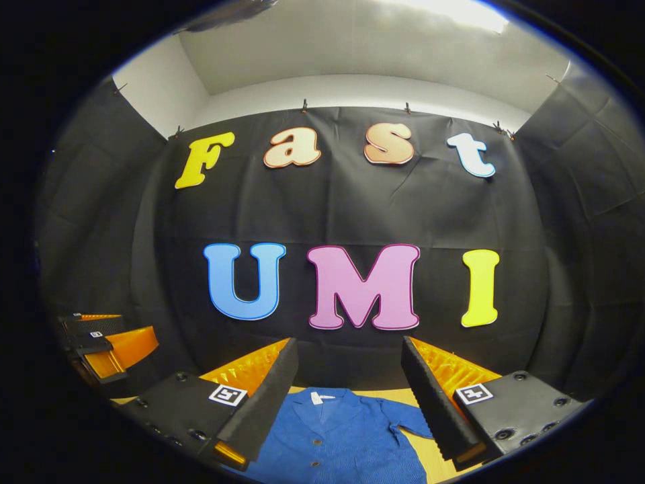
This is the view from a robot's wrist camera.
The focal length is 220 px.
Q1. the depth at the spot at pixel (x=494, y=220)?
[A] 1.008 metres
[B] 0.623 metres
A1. [B] 0.623 metres

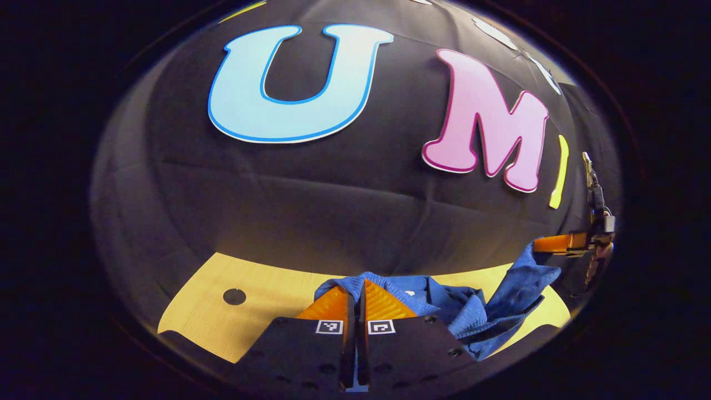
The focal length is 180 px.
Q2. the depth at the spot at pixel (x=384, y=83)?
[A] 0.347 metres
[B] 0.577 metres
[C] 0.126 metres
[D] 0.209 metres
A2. [D] 0.209 metres

